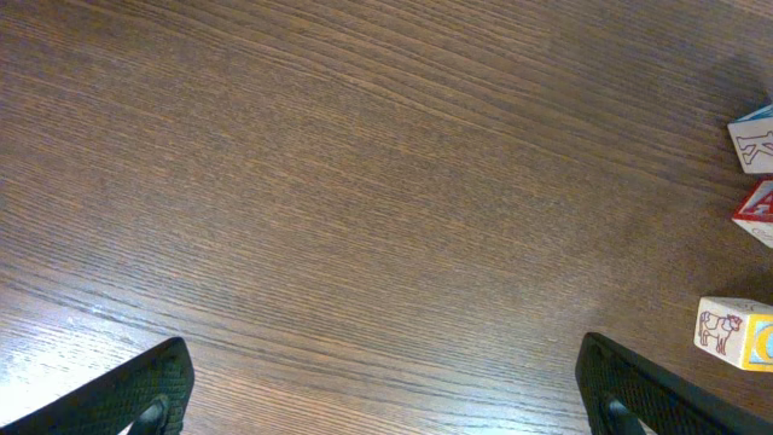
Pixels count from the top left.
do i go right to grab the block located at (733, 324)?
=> Yep.
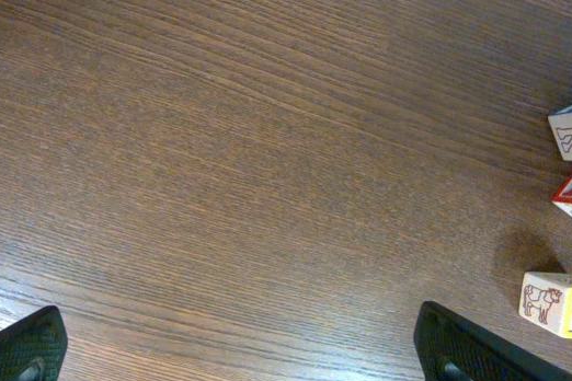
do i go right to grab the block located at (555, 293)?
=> Yep.
